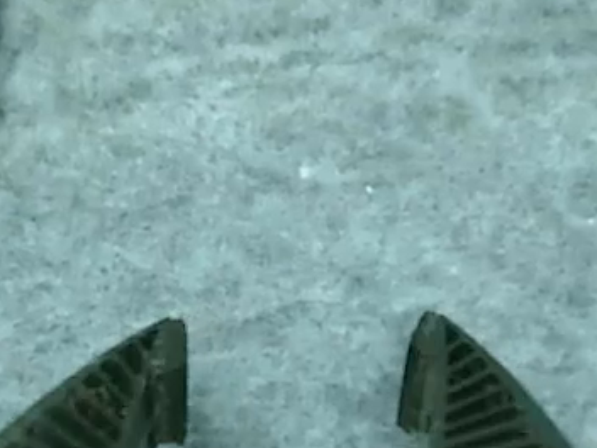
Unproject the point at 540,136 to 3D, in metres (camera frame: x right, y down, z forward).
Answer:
(0.040, -0.015, 0.131)

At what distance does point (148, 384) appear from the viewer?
0.338 ft

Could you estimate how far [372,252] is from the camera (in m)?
0.129

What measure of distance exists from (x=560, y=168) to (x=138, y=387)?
78mm

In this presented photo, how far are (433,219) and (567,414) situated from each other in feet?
0.125

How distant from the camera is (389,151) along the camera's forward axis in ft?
0.427

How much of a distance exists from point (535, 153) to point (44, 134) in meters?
0.083

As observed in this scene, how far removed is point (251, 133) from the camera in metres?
0.130

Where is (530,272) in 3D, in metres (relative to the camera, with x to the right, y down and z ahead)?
(0.038, 0.008, 0.130)

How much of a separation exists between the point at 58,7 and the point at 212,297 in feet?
0.188

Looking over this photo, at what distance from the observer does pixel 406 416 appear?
118 millimetres

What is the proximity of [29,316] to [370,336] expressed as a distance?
58 millimetres

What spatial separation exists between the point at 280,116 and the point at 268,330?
0.036 metres

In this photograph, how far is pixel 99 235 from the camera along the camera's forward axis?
0.424 ft

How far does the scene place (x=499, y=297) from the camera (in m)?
0.129

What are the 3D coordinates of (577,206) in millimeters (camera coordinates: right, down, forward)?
(46, -3, 130)

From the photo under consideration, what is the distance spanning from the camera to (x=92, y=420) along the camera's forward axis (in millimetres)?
96

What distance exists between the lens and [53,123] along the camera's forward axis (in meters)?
0.130
